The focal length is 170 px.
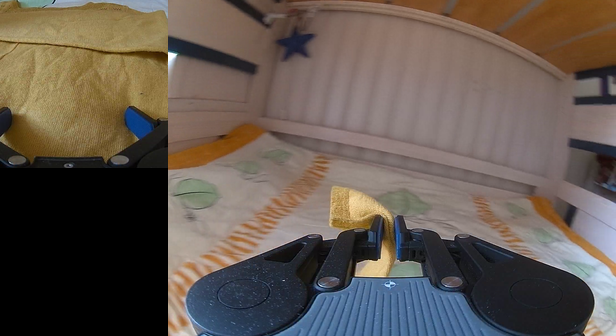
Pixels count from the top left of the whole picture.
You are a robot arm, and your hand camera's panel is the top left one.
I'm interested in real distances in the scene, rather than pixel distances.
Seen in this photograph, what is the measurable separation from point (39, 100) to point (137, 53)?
11.4 centimetres

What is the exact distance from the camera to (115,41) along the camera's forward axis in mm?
194

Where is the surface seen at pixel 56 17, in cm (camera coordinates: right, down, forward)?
(-4.0, -9.9, 24.3)

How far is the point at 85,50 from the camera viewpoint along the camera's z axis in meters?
0.18

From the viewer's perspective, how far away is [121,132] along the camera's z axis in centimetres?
11.7

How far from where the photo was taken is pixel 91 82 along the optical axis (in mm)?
149

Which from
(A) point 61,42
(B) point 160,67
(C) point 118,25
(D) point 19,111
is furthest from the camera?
(C) point 118,25

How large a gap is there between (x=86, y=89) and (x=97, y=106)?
0.061 ft

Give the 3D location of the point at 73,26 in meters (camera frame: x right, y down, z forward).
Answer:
(-0.013, -0.076, 0.220)

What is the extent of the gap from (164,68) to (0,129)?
0.513 ft

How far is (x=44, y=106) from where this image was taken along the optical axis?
0.13 meters

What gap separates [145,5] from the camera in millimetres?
304

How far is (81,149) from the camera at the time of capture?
0.344ft

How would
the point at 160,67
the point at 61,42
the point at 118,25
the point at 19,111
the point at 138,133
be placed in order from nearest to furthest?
the point at 138,133, the point at 19,111, the point at 160,67, the point at 61,42, the point at 118,25

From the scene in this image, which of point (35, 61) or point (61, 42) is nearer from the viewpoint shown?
point (35, 61)

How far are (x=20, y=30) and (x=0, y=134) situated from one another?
16.4 cm

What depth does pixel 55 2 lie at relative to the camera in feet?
1.01

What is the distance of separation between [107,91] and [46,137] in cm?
6.3

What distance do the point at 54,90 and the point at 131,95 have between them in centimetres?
6.3

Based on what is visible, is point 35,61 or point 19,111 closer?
point 19,111

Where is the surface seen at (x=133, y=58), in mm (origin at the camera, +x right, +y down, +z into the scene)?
(52, -25, 174)

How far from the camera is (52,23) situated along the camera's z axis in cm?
22.8

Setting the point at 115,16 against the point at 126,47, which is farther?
the point at 115,16
